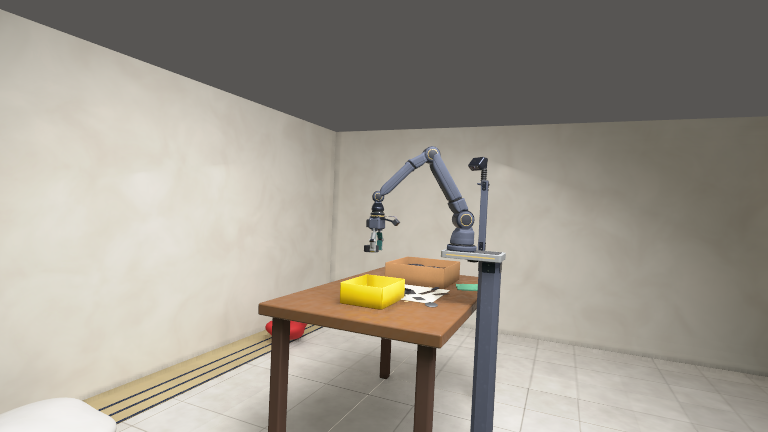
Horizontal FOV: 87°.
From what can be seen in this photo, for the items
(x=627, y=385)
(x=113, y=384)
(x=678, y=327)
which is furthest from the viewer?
(x=678, y=327)

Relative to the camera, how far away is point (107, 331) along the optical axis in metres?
2.40

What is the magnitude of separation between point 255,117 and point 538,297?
300.6 cm

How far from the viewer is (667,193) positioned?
3.38m

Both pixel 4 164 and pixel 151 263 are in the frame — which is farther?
pixel 151 263

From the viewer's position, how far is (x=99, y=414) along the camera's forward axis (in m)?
1.82

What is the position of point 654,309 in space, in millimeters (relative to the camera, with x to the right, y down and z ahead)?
(2275, 786, 3418)

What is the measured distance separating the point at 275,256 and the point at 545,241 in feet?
8.22

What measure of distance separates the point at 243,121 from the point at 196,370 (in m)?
1.91

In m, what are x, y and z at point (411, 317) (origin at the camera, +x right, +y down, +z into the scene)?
(0.105, 0.389, 1.559)

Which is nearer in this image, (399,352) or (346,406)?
(346,406)

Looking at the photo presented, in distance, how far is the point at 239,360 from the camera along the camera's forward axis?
2.96 m

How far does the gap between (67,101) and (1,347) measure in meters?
1.26

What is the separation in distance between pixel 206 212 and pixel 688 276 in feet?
12.65

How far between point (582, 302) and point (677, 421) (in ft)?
4.39

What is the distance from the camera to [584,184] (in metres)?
3.63

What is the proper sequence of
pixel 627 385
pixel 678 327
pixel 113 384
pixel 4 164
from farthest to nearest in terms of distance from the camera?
pixel 678 327 > pixel 627 385 > pixel 113 384 > pixel 4 164

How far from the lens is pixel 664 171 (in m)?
3.39

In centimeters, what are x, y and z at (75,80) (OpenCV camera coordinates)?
(-165.0, -72.5, 217.4)

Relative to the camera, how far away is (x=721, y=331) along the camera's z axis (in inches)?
127.42

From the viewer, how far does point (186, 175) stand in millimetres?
2843

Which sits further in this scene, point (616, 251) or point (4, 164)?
point (616, 251)

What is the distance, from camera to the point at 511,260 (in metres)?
3.88
